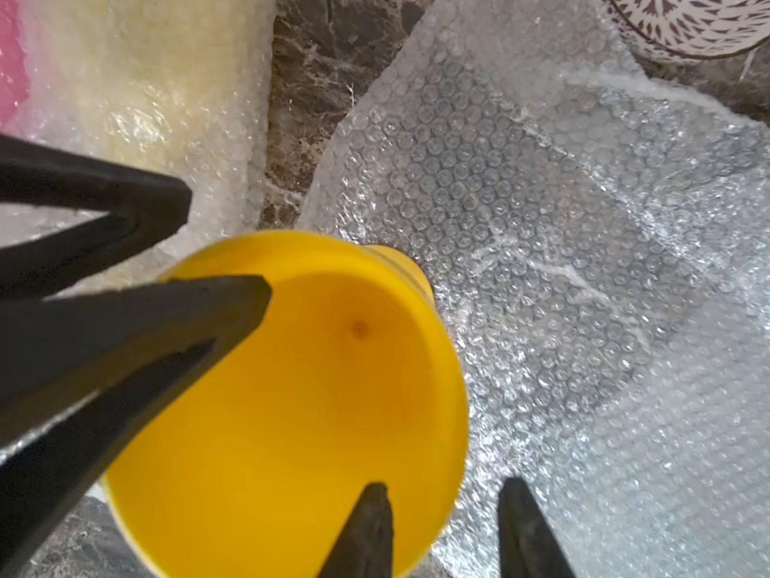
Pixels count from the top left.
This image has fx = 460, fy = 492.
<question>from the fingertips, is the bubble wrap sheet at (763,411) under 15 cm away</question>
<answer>no</answer>
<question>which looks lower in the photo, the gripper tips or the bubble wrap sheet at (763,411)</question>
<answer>the gripper tips</answer>
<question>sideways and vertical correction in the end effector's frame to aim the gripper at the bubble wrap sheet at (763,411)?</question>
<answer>right by 19.6 cm and down by 12.2 cm</answer>
